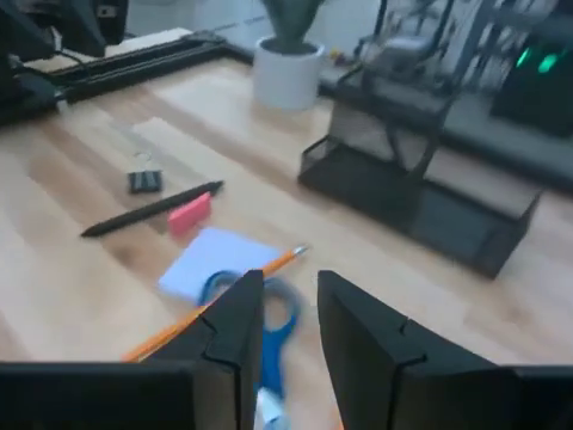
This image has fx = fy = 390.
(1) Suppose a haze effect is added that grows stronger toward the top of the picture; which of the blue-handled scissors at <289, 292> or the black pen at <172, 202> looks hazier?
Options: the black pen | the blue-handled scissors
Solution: the black pen
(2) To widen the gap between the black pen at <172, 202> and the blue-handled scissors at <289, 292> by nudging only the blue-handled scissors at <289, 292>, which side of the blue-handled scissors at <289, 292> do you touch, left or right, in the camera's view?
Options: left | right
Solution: left
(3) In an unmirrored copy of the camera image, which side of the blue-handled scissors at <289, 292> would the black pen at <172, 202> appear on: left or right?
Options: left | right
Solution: left
